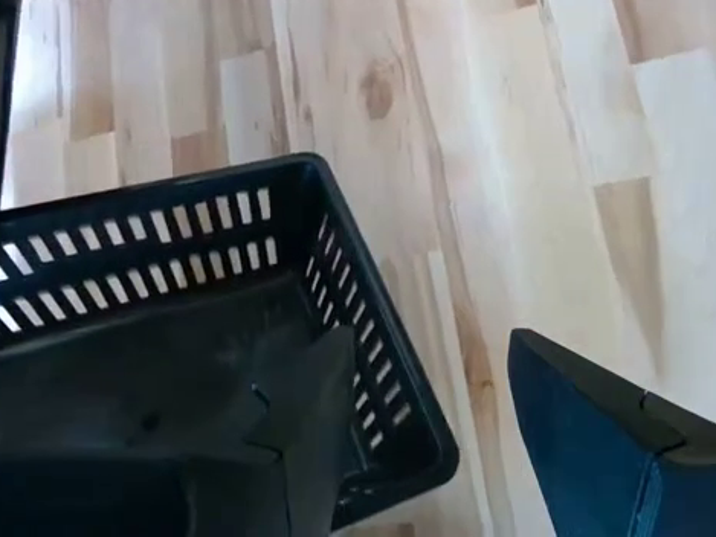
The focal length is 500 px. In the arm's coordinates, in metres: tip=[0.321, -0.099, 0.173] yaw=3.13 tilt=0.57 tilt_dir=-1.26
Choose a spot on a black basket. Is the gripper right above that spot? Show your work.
Black basket: at (115, 254)
Spot straight below the gripper: (479, 357)
Offset right in the image ≈ -0.181 m
Offset up in the image ≈ 0.054 m
Image right, in the arm's axes = (cos(yaw), sin(yaw)) = (cos(3.13), sin(3.13)) = (-1.000, 0.012)
Image up, in the arm's axes = (-sin(yaw), cos(yaw)) = (-0.012, -1.000)
Move = offset right × image right + offset up × image up = -0.181 × (-1.000, 0.012) + 0.054 × (-0.012, -1.000) = (0.180, -0.056) m
Target = tip + move = (0.321, -0.099) + (0.180, -0.056) = (0.501, -0.155) m
Distance to move = √(0.180² + (-0.056)²) = 0.189 m
Lined up (within 0.02 m)? 0.189 ≥ 0.02, so no
